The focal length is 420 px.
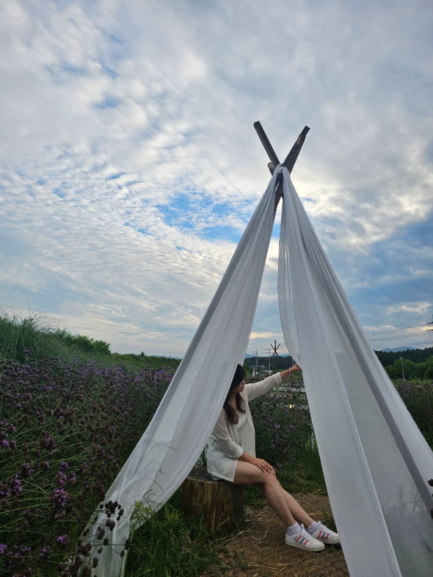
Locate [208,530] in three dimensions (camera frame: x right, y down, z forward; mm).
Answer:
(-52, 1664, 2904)

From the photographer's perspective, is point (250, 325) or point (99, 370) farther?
point (99, 370)

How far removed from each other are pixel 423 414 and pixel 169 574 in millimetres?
4671

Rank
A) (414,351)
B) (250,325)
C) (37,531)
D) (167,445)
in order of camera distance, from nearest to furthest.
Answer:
1. (37,531)
2. (167,445)
3. (250,325)
4. (414,351)

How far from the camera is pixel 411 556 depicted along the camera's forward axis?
2094 millimetres

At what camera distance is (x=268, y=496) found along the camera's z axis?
9.31ft

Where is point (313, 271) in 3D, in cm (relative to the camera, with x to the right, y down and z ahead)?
(66, -12, 290)

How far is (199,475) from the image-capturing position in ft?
10.2

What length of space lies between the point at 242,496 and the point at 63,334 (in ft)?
20.1

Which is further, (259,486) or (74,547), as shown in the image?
(259,486)

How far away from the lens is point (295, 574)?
2.48 metres

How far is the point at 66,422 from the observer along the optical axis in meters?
2.69

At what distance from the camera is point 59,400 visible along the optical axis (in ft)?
9.89

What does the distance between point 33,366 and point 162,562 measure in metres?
2.95

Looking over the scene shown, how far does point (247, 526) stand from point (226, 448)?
645 mm

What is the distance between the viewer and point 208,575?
2.44m

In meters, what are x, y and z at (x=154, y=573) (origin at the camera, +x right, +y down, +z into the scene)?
(-0.34, 1.57, 2.33)

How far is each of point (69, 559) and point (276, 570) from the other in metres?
1.22

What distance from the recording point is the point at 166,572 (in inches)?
89.7

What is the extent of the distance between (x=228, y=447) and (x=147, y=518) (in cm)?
71

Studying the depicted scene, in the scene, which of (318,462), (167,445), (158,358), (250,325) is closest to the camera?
(167,445)

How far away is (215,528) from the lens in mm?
2904

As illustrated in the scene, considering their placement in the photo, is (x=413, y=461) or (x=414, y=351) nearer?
(x=413, y=461)
